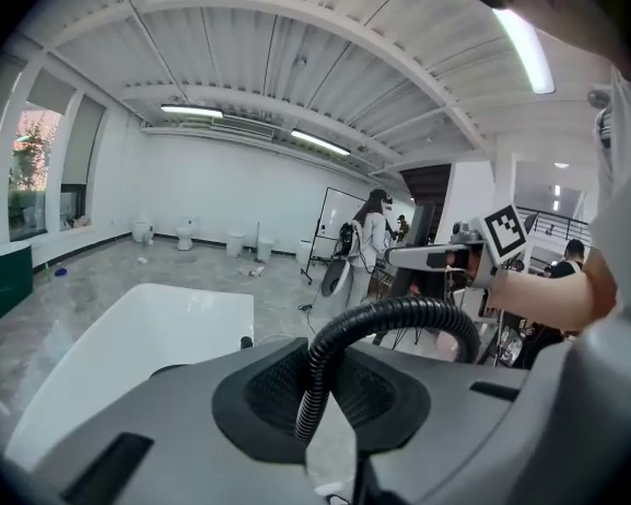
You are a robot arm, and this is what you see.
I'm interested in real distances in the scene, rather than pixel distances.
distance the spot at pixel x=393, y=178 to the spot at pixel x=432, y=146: 1.85 m.
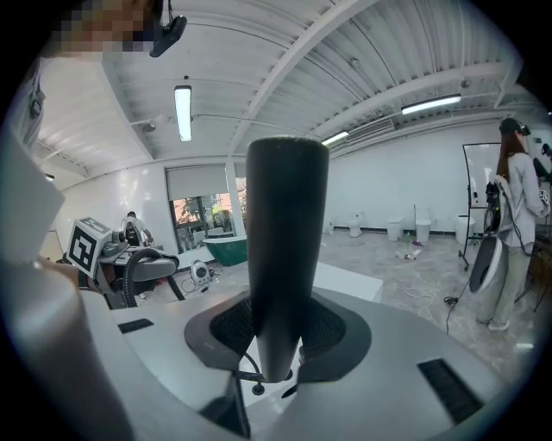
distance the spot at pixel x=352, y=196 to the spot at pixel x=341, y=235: 1.27 m.
